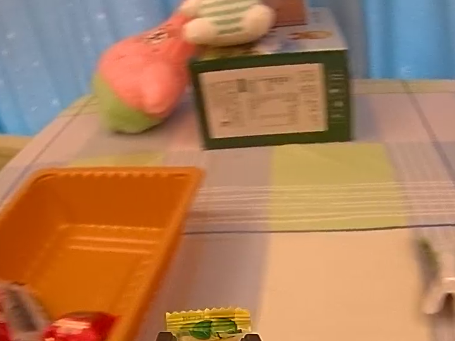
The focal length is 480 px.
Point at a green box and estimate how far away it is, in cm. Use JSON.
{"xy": [277, 90], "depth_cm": 57.8}
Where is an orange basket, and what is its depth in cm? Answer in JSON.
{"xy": [90, 238], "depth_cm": 53.6}
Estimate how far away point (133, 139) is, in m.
0.72
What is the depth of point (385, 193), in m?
0.51
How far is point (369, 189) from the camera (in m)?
0.52
